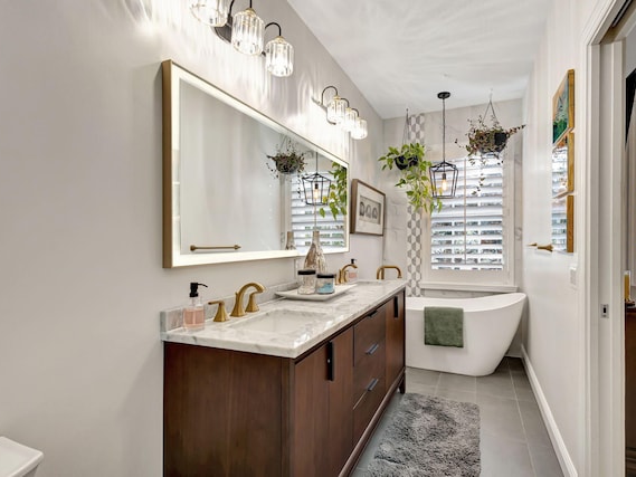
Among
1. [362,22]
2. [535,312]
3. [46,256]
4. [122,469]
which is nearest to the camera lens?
[46,256]

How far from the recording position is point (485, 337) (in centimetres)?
330

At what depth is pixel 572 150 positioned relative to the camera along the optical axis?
1812mm

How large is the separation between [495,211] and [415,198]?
0.89 meters

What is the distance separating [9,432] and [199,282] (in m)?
0.77

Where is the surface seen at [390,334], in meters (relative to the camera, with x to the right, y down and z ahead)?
(0.52, 0.69, 2.58)

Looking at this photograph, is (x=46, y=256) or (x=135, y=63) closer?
(x=46, y=256)

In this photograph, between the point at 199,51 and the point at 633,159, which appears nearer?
the point at 199,51

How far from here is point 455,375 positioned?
337 centimetres

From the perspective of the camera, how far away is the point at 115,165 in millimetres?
1228

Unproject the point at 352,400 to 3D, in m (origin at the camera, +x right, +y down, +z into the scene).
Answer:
(0.18, 0.82, 1.82)

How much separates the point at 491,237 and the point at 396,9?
264 centimetres

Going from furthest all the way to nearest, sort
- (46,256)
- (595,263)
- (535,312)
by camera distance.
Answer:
(535,312) > (595,263) > (46,256)

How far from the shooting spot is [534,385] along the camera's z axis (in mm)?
2940

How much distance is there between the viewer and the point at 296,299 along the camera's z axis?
83.9 inches

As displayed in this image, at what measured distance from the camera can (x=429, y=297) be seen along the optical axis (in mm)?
4232

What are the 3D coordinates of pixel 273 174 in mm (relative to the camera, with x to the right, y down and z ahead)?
(-267, -382, 2174)

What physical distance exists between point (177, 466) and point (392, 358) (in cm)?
165

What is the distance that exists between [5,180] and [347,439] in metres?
1.67

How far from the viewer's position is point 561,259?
6.91 ft

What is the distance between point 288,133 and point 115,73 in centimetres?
120

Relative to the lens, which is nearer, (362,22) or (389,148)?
(362,22)

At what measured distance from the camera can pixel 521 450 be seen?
84.6 inches
